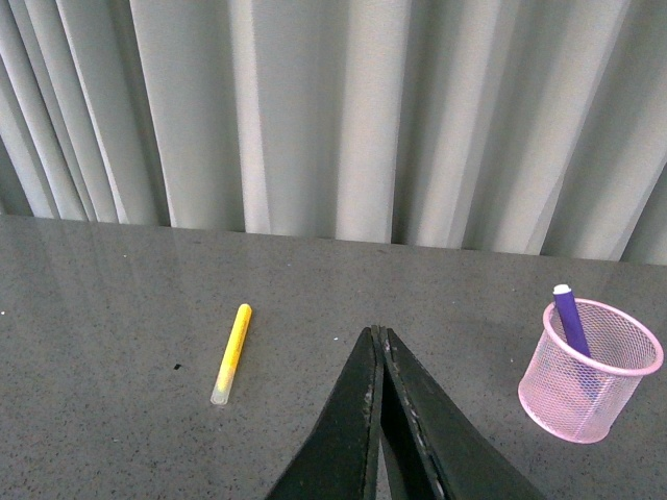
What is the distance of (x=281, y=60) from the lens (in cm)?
51.3

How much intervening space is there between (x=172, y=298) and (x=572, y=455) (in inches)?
17.63

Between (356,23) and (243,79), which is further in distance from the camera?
(243,79)

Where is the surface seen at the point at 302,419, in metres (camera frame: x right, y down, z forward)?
(-0.027, 0.145, 0.370)

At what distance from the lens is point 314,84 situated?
0.547m

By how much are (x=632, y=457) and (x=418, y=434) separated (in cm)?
40.3

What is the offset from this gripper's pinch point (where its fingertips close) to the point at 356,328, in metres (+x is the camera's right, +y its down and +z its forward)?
(0.018, 0.061, 0.375)

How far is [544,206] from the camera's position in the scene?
0.606 meters

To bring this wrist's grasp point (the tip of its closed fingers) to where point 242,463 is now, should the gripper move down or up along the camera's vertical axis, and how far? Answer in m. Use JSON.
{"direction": "down", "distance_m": 0.144}

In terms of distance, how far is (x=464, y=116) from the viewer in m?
0.537

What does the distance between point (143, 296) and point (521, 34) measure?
0.575 meters

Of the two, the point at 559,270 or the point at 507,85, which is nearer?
the point at 507,85

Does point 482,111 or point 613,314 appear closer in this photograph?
point 613,314

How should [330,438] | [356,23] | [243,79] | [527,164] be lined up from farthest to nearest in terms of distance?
[527,164] → [243,79] → [356,23] → [330,438]

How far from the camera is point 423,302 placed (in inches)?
20.77

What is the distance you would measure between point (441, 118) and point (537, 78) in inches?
5.22

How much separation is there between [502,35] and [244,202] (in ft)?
1.361

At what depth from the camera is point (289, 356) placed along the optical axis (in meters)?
0.434

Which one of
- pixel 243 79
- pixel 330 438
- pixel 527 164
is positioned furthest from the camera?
pixel 527 164

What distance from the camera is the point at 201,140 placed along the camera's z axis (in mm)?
593

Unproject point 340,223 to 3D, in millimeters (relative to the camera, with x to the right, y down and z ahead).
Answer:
(11, -52, 657)

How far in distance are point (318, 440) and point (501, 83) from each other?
0.585m

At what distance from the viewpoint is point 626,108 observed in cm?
54.3

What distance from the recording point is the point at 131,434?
0.349 meters

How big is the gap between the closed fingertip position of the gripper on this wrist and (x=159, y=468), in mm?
304

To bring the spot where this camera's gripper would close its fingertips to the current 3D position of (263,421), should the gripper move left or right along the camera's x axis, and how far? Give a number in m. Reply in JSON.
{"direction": "left", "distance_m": 0.071}

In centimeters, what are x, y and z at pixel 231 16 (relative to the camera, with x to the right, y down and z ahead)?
(-12.1, -28.7, 49.3)
